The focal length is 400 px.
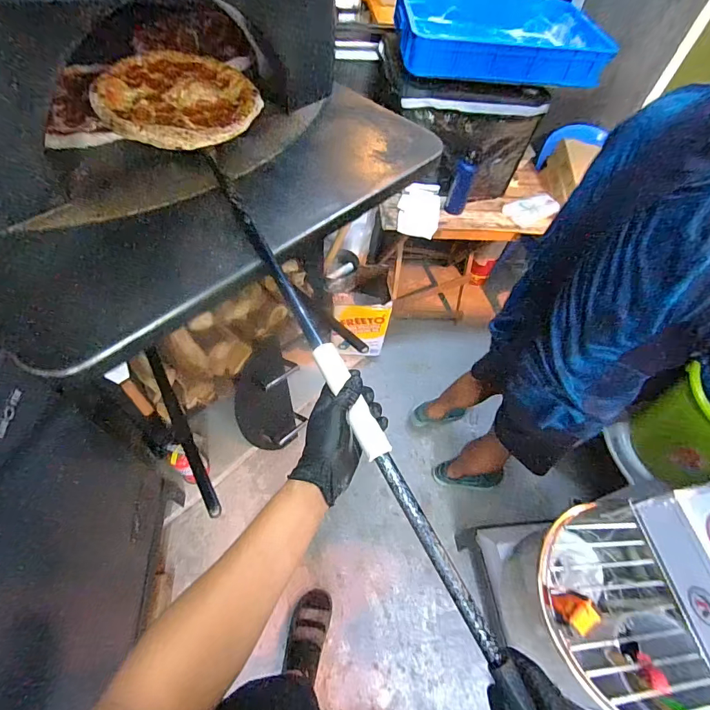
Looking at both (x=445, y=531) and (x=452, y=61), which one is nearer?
(x=452, y=61)

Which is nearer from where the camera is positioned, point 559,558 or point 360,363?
point 559,558

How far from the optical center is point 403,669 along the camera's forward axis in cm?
125.5

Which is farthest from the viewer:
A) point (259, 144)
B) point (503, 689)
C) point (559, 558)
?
point (559, 558)

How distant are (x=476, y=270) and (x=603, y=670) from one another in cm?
167.2

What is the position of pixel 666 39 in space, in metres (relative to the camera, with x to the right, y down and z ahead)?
(1.124, -1.143, 1.442)

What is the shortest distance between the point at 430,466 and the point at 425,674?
65.3 centimetres

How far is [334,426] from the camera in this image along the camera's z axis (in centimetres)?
43.2

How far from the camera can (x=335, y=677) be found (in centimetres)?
122.8

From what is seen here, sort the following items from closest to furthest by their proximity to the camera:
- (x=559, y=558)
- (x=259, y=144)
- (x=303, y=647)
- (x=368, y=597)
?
1. (x=259, y=144)
2. (x=559, y=558)
3. (x=303, y=647)
4. (x=368, y=597)

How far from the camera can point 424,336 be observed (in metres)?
2.17

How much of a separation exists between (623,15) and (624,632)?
6.570 ft

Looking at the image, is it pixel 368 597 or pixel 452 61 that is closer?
pixel 452 61

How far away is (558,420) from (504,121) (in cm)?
98.5

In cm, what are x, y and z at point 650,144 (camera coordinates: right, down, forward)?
(40.5, -29.0, 55.1)

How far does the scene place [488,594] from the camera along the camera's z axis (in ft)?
4.12

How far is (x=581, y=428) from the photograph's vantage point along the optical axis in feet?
2.71

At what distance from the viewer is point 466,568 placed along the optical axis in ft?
4.66

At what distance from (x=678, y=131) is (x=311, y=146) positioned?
1.899 ft

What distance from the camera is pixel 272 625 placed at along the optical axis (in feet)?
4.16

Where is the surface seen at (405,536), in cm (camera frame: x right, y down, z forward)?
(17.8, 64.9, 144.0)

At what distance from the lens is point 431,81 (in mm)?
1176

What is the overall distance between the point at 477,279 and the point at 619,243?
161.1cm
